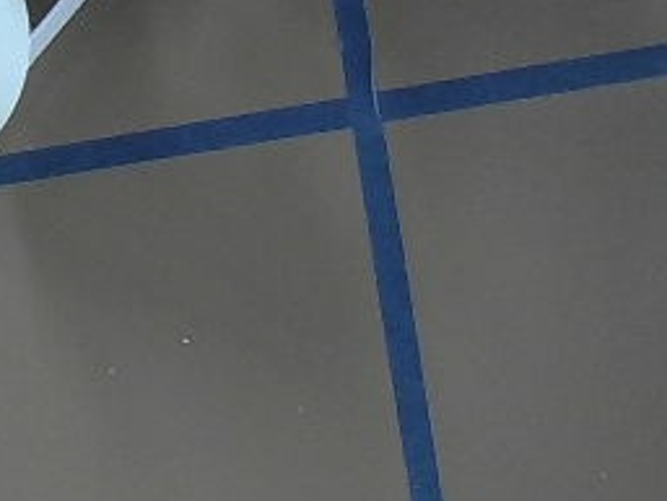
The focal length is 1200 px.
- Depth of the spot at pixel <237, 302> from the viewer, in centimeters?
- About 38.5 centimeters.
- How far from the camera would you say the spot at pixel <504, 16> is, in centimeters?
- About 39.9 centimeters.
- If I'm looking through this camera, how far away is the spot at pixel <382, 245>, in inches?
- About 15.3 inches.
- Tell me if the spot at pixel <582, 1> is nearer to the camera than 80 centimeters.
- Yes.
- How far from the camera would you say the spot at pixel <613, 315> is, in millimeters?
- About 390 millimeters.
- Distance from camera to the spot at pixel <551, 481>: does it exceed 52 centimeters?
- No.
